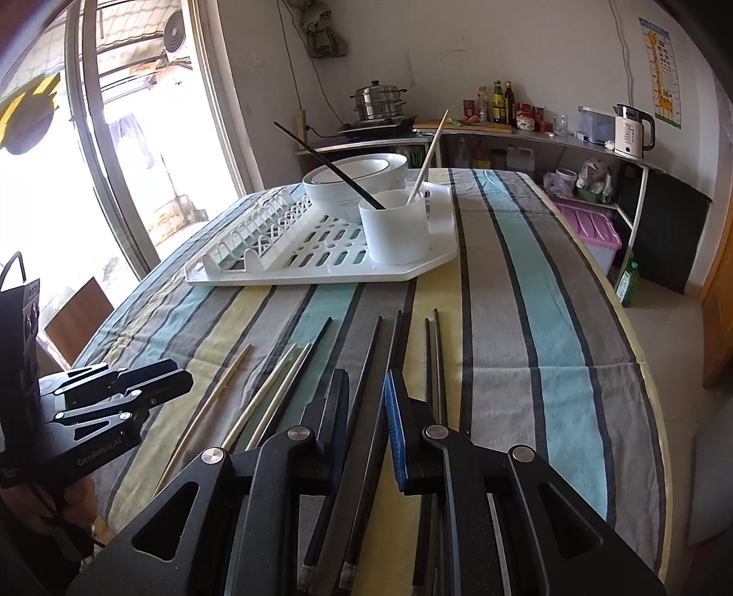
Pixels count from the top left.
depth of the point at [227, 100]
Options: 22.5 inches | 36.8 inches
36.8 inches
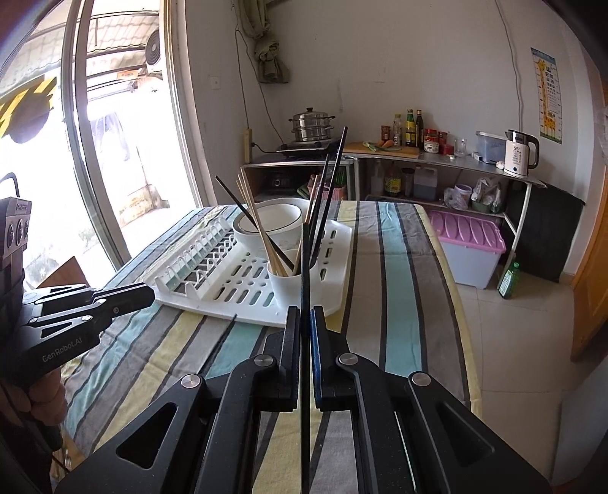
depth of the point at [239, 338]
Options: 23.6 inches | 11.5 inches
11.5 inches
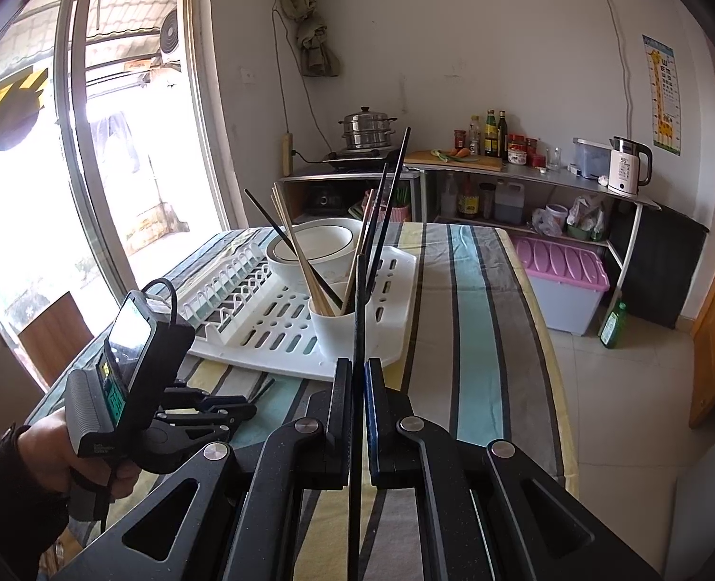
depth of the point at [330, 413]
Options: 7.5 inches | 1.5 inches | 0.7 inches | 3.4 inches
3.4 inches
